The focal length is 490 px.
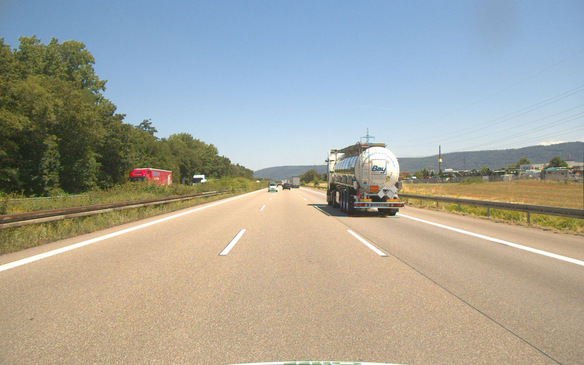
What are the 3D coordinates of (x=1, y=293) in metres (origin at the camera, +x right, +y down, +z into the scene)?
(-4.10, 1.51, 6.82)

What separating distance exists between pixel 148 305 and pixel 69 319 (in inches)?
36.9

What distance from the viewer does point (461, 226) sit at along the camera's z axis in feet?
59.8

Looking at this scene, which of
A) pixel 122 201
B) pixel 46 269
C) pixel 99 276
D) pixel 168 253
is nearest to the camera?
pixel 99 276

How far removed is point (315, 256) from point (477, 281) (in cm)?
359

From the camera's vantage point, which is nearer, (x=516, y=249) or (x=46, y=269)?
(x=46, y=269)

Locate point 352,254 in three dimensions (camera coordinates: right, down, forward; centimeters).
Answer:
(121, 156, 1077)

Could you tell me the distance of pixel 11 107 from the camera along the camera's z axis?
6003 cm

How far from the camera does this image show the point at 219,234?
48.1ft

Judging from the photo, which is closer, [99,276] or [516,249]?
[99,276]

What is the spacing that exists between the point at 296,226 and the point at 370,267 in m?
8.71

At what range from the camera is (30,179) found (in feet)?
195

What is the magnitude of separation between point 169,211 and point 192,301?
19.6 m

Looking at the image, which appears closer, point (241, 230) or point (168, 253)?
point (168, 253)

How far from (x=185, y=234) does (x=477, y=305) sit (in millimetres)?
10007

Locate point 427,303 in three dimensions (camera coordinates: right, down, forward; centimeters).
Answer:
(170, 153, 638)

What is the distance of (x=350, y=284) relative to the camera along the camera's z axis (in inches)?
296

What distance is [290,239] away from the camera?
13441mm

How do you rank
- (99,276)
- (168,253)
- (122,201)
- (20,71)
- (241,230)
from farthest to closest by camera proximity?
(20,71), (122,201), (241,230), (168,253), (99,276)

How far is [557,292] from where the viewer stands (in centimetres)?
708

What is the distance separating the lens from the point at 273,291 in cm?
701

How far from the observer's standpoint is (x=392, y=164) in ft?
73.1

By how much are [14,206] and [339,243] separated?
8946 mm
